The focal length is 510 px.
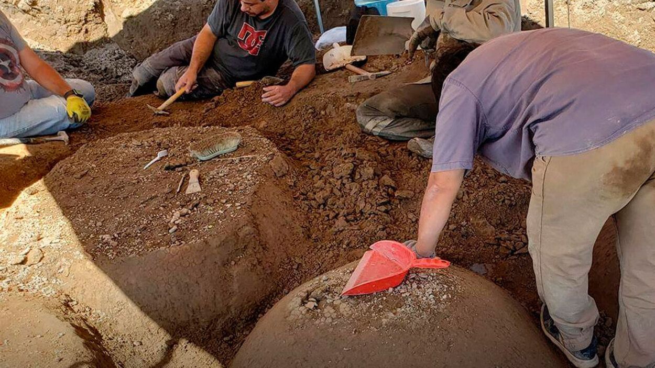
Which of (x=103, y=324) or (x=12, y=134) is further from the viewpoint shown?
(x=12, y=134)

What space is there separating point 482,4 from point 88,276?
7.08 ft

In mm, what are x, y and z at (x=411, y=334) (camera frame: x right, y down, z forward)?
(244, 440, 1483)

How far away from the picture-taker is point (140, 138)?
2936mm

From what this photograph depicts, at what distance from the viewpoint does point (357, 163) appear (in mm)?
2676

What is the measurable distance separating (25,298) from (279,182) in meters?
1.19

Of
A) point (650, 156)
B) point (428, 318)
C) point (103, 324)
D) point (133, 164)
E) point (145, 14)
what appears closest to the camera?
point (650, 156)

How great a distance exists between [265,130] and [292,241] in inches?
43.4

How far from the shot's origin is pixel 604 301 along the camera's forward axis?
1907 mm

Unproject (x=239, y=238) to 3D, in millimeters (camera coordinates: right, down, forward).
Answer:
(-378, 235, 2184)

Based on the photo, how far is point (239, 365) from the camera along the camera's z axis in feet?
5.48

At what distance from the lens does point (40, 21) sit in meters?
5.17

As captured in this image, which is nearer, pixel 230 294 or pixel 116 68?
pixel 230 294

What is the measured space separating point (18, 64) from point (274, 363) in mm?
2790

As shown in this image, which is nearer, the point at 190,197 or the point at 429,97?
the point at 190,197

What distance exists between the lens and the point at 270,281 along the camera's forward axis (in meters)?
2.21

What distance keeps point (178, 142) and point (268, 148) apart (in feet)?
1.74

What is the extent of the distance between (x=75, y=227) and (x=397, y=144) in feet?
5.64

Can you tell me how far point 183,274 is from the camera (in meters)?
2.06

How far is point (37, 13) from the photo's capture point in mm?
5137

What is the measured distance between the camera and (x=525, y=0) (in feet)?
13.3

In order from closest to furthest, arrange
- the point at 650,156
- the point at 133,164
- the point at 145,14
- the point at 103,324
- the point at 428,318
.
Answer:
the point at 650,156
the point at 428,318
the point at 103,324
the point at 133,164
the point at 145,14

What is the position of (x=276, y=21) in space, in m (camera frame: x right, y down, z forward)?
(-0.37, -1.18, 3.69)
